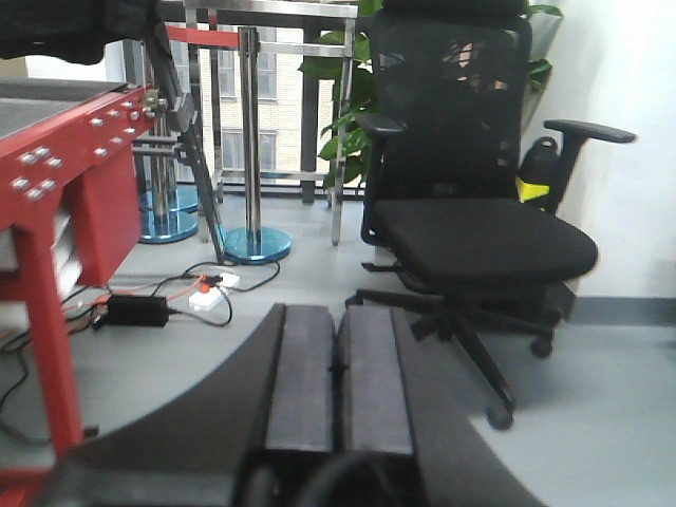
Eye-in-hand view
Question: distance camera the surface at [113, 388]
Tell me briefly.
Answer: Roughly 4.5 feet from the viewpoint.

Question: The surface at [445, 183] is how far from the camera? Tell me briefly.
Answer: Somewhere near 5.1 feet.

Question: Where along the depth axis is the surface at [598, 360], counting from the camera? Tell me briefly.
Answer: The surface at [598, 360] sits about 5.1 feet away.

Question: Estimate the distance that separates the surface at [526, 417] and the surface at [252, 194]. Tell me briefly.
Answer: Roughly 4.0 feet.

Question: Which of these two is further from the camera: the surface at [526, 417], the surface at [252, 194]? Tell me briefly.
Answer: The surface at [252, 194].

Question: Check whether the distance from the camera to the surface at [101, 342] exceeds 9.8 feet.
Answer: no

